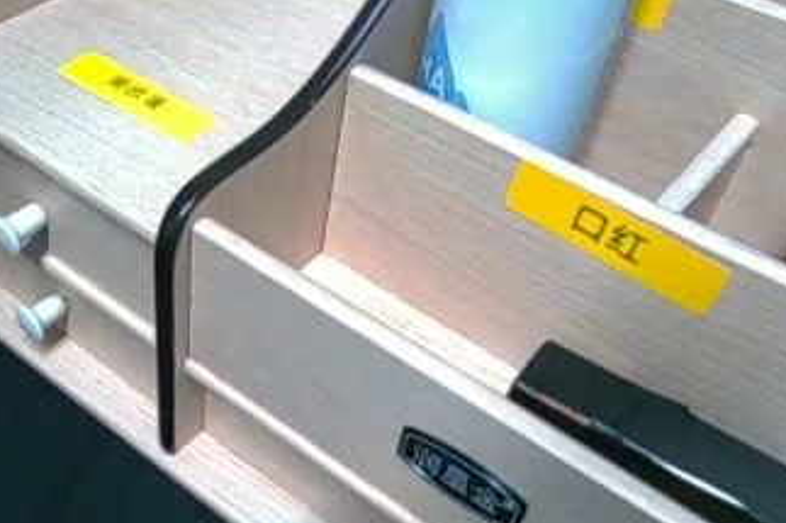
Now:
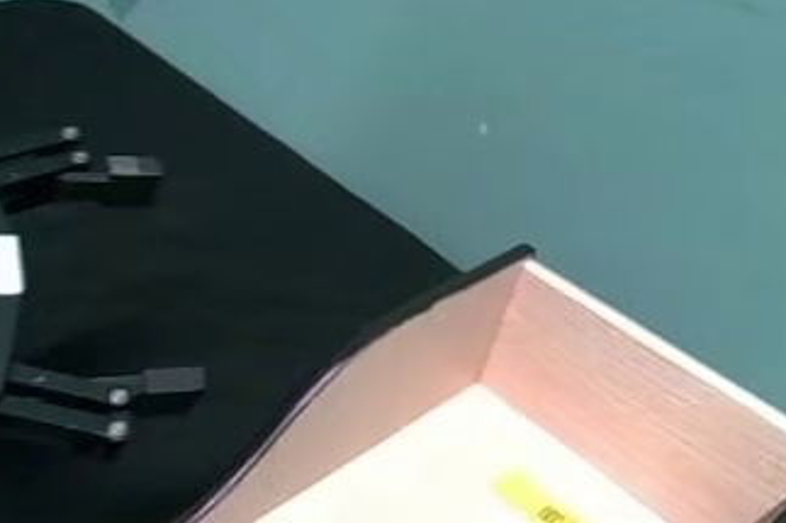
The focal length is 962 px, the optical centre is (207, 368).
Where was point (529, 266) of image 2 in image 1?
out of view
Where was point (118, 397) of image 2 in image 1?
out of view
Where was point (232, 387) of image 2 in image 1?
hidden
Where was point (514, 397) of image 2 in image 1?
out of view
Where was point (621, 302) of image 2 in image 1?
out of view
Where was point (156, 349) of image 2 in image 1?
out of view
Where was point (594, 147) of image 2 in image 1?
out of view
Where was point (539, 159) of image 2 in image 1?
out of view
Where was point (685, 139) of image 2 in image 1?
out of view
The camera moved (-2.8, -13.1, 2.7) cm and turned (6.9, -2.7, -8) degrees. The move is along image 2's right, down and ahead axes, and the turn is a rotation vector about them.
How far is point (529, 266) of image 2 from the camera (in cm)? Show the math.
In image 1: out of view, so can't triangulate
Estimated depth ≈ 30.8 cm
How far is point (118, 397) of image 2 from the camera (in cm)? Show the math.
In image 1: out of view, so can't triangulate
Estimated depth ≈ 27.4 cm
